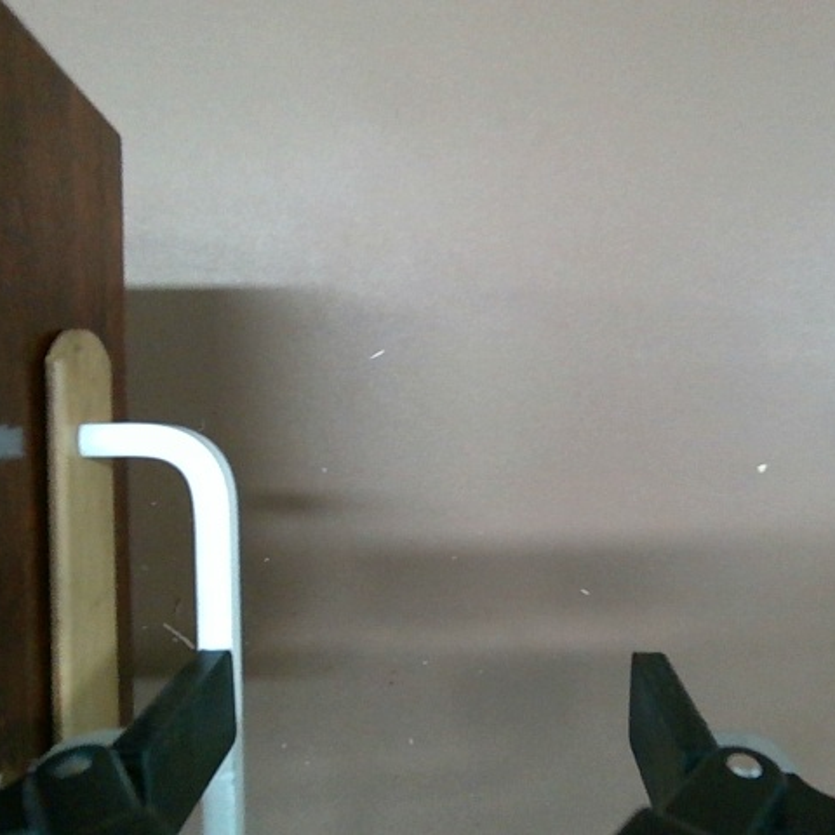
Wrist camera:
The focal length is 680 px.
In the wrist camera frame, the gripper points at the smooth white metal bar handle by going up.
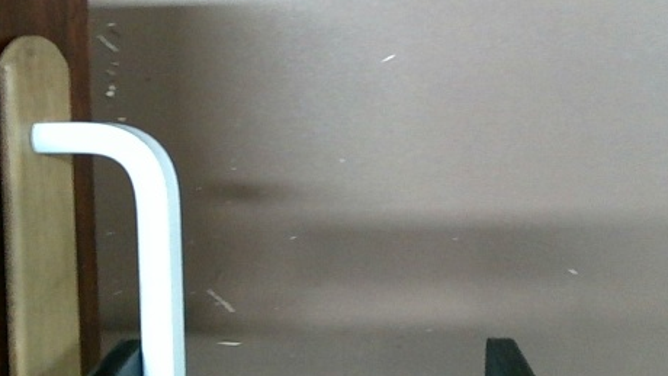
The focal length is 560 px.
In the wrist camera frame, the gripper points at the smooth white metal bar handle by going up.
